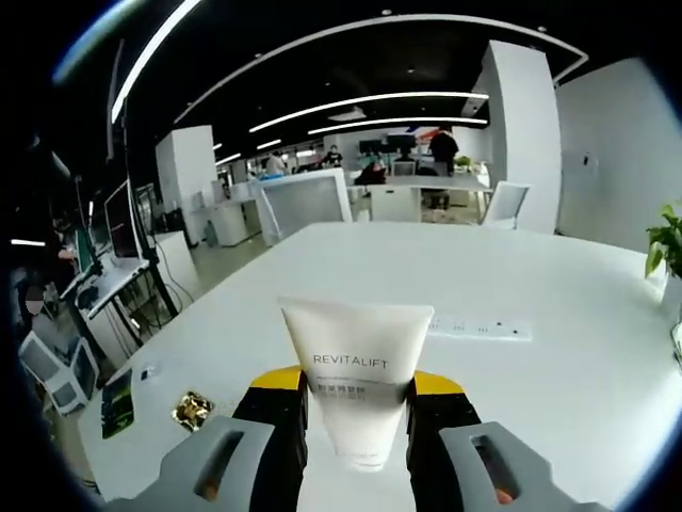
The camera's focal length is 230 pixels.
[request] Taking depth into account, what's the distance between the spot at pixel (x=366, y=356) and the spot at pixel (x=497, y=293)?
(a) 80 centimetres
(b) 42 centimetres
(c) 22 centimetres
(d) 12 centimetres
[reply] (b)
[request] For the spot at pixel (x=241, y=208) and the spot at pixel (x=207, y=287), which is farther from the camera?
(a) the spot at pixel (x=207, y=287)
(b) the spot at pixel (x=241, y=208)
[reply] (b)
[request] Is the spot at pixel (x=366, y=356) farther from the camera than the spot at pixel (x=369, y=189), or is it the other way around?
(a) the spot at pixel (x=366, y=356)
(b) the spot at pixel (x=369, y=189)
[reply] (b)
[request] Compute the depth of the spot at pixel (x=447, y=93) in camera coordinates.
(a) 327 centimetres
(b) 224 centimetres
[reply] (a)
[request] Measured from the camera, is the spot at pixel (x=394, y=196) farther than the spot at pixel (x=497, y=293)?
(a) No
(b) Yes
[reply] (b)
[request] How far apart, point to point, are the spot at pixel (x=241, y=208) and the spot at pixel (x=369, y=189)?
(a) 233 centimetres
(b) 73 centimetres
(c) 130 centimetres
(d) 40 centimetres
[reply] (a)
